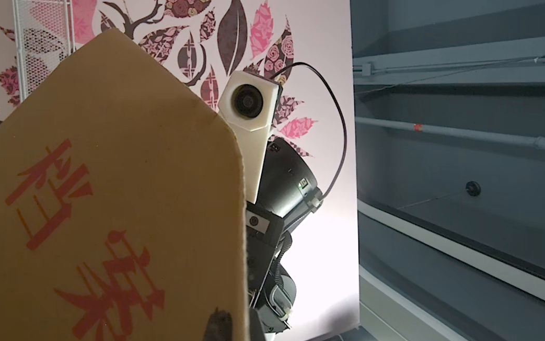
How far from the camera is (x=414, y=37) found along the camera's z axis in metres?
3.077

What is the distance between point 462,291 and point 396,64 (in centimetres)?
158.0

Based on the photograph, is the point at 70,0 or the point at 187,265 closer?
the point at 187,265

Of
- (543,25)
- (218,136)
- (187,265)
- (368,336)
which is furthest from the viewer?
(543,25)

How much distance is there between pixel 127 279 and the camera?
0.110 meters

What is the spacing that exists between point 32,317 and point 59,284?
12mm

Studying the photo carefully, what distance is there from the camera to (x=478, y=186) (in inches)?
111.84

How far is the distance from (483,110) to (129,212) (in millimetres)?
3005

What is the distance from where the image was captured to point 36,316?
10.9 cm

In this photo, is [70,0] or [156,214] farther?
[70,0]

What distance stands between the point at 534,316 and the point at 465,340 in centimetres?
45.5

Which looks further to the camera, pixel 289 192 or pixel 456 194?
pixel 456 194

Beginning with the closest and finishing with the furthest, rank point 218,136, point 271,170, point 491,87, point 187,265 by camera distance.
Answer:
point 187,265, point 218,136, point 271,170, point 491,87

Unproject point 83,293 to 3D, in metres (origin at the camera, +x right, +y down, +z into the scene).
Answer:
(-0.061, 0.036, 0.109)

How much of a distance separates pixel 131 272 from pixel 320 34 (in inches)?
29.51

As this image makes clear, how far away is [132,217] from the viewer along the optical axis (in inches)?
4.70

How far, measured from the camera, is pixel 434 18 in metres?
2.883

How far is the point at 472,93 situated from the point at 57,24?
2829 millimetres

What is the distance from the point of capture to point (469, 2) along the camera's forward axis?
263.5 cm

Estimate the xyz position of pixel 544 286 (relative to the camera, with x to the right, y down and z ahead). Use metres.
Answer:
(1.118, 0.439, 1.687)

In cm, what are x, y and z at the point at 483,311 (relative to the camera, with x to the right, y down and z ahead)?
(133.9, 83.4, 258.1)

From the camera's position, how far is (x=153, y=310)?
104 millimetres

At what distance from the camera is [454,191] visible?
3.031 meters
